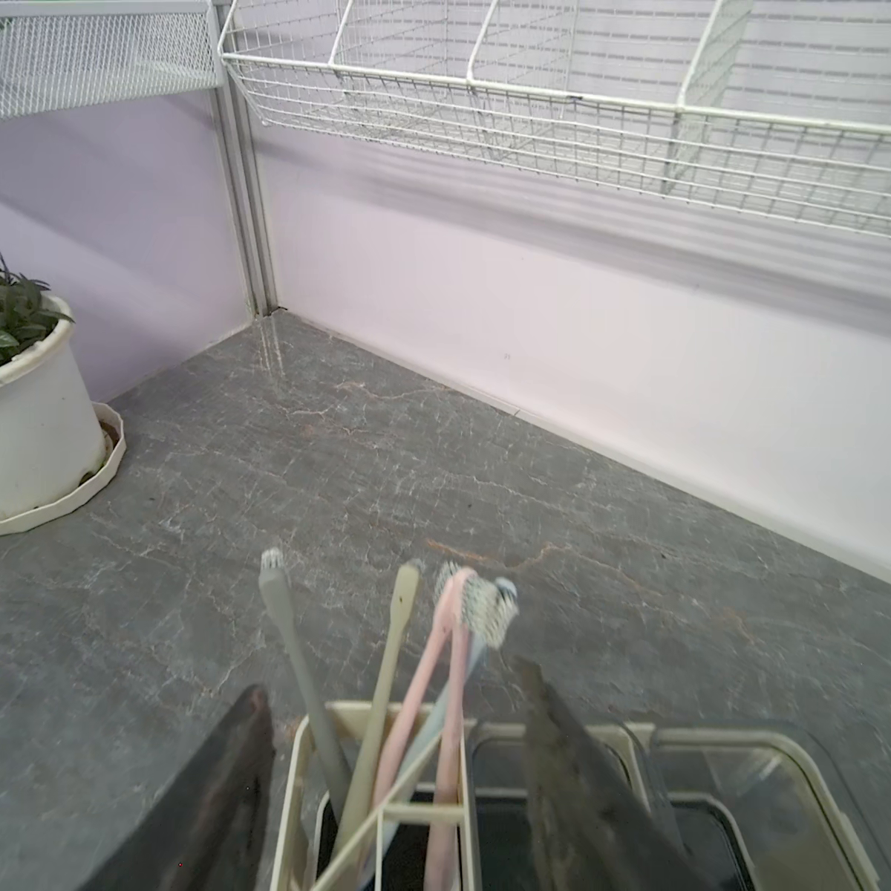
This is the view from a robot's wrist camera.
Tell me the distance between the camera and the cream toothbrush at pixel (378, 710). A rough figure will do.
219 millimetres.
